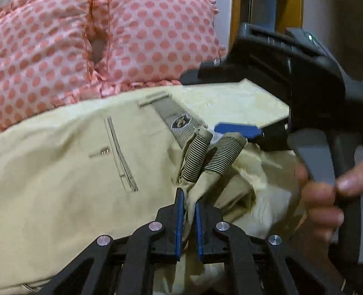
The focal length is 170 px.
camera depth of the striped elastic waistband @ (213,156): 122 mm
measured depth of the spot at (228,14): 640 mm
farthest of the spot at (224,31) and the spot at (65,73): the spot at (224,31)
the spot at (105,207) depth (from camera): 123 mm
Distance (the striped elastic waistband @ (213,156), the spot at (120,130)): 126 mm
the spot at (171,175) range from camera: 152 mm
